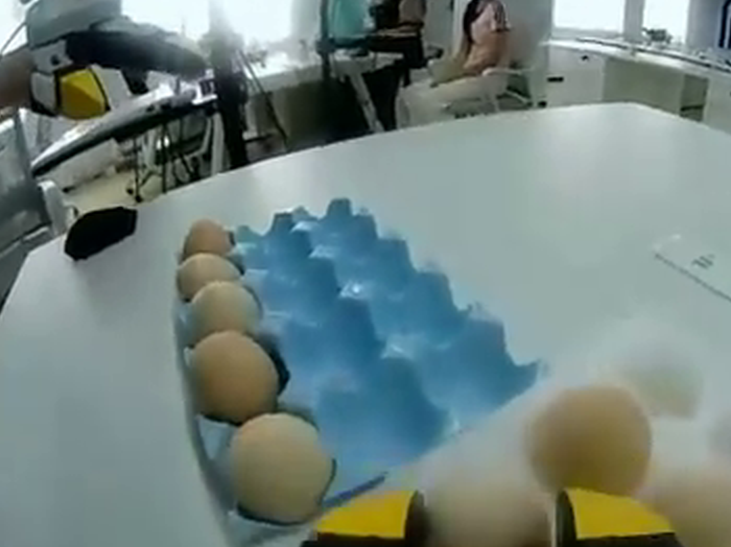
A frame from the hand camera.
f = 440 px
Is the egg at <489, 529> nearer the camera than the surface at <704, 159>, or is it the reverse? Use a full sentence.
Of the egg at <489, 529> and the surface at <704, 159>, the lower depth value goes to the egg at <489, 529>.
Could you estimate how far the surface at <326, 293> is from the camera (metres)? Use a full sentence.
Looking through the camera, the surface at <326, 293> is about 0.24 m away.
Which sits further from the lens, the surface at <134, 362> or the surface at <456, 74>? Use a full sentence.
For the surface at <456, 74> versus the surface at <134, 362>, the deeper object is the surface at <456, 74>.
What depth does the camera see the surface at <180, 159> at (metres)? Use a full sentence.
The z-distance from the camera to the surface at <180, 159> is 1.94 m.
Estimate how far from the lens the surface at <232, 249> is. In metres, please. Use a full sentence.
Along the camera's viewing axis, the surface at <232, 249> is 0.29 m out.
